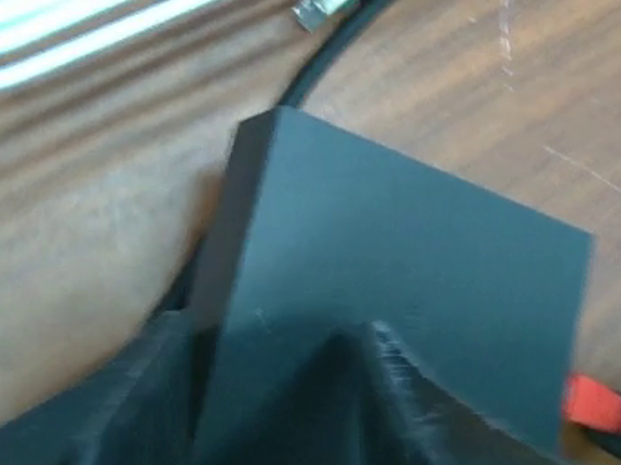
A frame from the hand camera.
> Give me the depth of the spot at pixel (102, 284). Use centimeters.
17.8 cm.
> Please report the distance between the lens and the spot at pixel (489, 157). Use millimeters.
221 mm.
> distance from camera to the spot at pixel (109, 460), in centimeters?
8.1 cm.
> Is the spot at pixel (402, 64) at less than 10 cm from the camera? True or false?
False.
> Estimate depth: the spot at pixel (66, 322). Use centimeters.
17.5 cm.
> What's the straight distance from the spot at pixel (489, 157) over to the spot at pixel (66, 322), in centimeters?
13.3 cm.
